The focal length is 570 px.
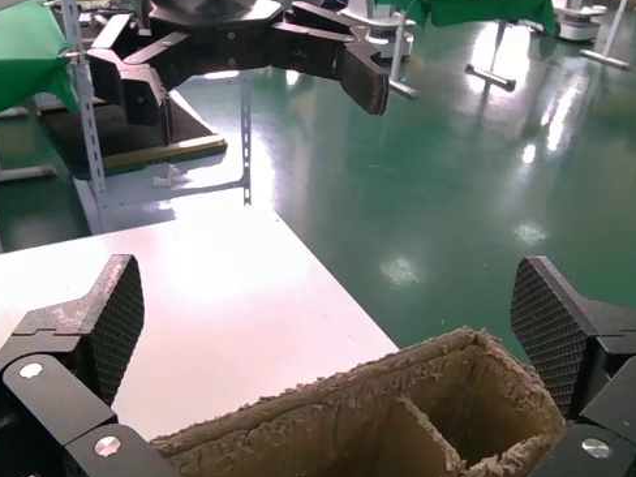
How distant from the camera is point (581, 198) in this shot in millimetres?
2900

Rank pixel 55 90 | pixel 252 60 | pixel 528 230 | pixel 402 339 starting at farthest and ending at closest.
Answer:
pixel 528 230 → pixel 402 339 → pixel 55 90 → pixel 252 60

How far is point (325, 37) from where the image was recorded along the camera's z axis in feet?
0.989

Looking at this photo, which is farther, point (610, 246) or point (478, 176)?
point (478, 176)

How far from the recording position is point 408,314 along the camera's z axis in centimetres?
209.3

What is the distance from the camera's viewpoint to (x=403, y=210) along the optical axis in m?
2.714

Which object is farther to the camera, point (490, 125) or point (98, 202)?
point (490, 125)

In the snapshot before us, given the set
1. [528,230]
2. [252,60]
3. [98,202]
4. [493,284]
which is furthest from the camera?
[528,230]

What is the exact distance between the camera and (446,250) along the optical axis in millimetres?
2448

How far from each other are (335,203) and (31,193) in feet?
4.429

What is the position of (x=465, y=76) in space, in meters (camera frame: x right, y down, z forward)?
(1.136, -1.255, 4.448)

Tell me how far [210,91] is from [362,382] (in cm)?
366.0

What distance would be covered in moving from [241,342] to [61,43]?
39.34 inches

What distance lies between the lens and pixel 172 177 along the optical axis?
180.8cm

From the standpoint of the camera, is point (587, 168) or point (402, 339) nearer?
point (402, 339)

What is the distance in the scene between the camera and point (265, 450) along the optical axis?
41.9 centimetres

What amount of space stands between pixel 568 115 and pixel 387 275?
233.5cm

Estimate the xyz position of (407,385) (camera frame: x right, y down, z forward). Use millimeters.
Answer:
(72, 120, 471)

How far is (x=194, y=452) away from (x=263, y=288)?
1.954ft

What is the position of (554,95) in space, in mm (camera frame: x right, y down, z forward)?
(1696, -1028, 4165)

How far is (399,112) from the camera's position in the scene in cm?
376.8

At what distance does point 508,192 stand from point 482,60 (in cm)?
231.3

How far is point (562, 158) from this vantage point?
129.32 inches
